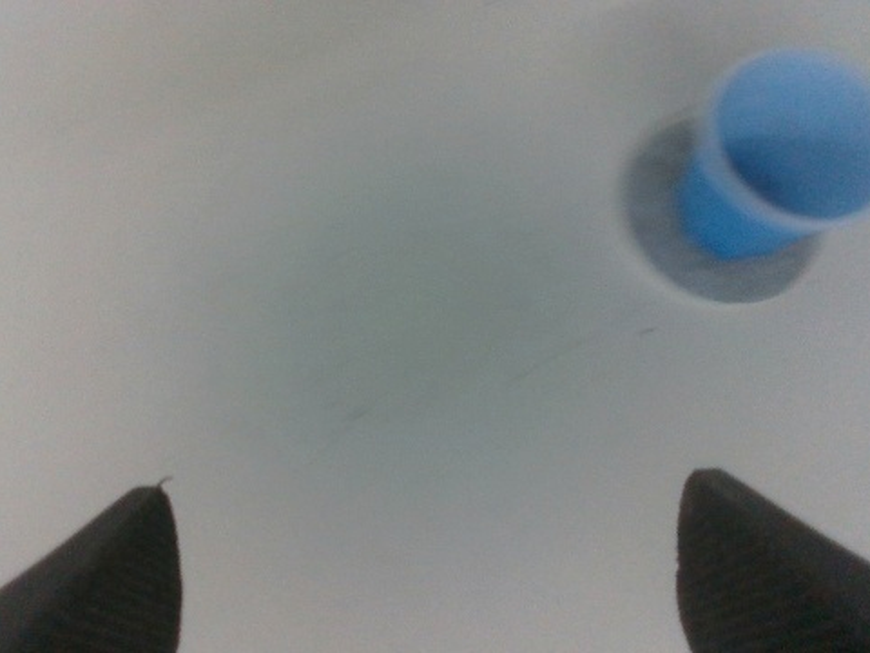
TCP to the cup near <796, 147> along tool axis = 23.5 centimeters.
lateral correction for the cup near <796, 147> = Right.
